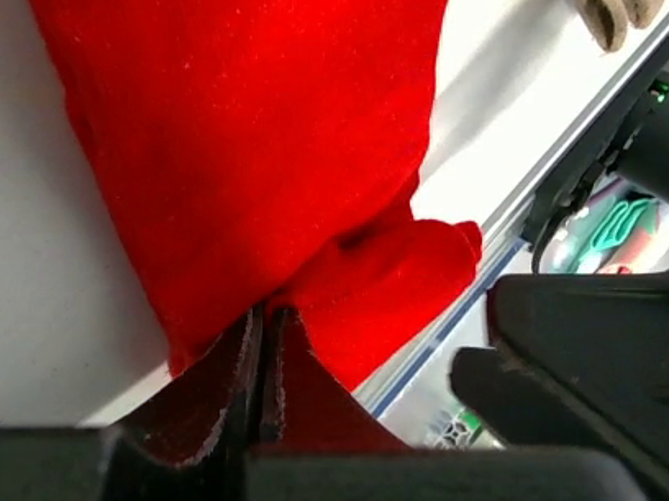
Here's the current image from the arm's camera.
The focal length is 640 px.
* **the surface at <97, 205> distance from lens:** 9 centimeters
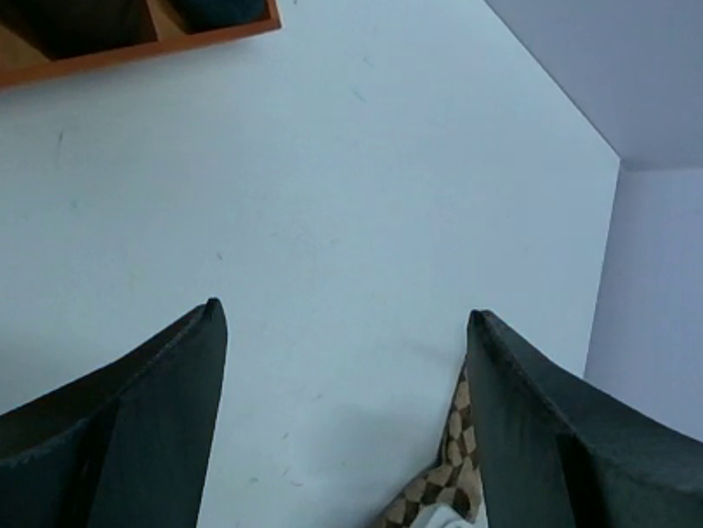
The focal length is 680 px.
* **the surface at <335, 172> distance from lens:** 53 centimeters
